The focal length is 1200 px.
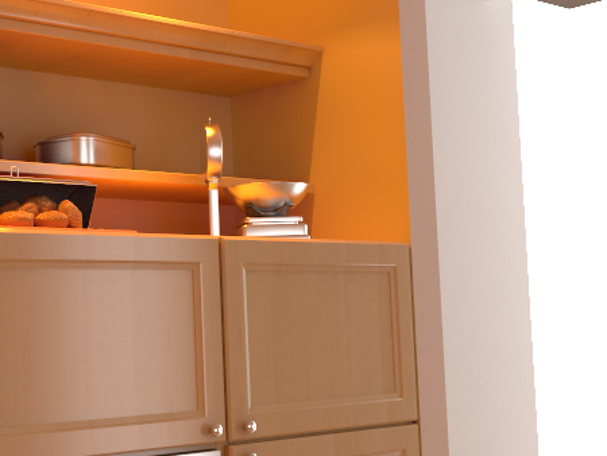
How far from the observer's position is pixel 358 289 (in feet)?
8.93

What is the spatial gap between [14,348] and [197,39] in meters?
1.02

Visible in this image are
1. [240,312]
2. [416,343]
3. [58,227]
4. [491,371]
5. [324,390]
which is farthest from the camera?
[491,371]

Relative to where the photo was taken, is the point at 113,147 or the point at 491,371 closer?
the point at 113,147

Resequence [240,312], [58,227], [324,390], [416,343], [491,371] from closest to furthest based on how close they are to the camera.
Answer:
[58,227], [240,312], [324,390], [416,343], [491,371]

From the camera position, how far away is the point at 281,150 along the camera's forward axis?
316 centimetres

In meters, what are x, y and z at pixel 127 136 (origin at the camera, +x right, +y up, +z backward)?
(-0.45, 0.23, -3.03)

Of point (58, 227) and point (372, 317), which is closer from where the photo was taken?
point (58, 227)

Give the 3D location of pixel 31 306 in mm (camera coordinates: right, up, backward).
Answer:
(-482, -141, -2090)

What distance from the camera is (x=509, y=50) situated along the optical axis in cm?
429

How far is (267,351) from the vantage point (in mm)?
2502

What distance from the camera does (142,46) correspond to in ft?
8.88

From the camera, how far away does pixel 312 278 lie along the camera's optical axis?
2617 mm

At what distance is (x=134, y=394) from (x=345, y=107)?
1072 millimetres

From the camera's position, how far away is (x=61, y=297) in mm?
2140

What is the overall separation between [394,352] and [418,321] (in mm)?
108

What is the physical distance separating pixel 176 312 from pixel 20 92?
81cm

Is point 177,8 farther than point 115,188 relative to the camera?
Yes

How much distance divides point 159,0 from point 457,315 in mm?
1476

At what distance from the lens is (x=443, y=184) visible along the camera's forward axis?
395 centimetres

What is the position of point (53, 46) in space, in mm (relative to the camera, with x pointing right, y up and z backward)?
(-552, 403, -2609)

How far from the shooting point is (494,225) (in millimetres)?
4135

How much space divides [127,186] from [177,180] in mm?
118
